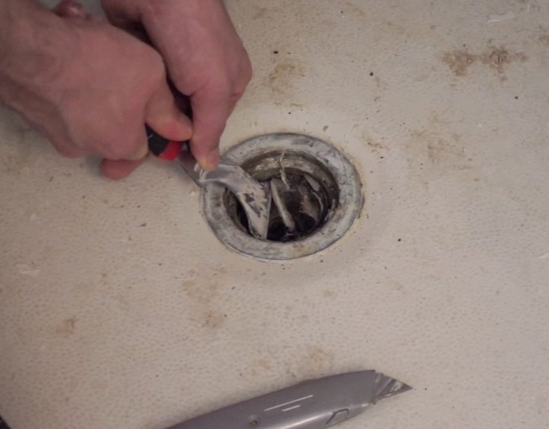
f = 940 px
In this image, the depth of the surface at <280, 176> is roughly 0.459 metres.
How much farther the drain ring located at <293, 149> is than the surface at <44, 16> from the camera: 0.098 metres.
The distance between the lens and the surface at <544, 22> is 0.457 metres.
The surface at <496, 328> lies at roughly 0.391 metres from the camera.
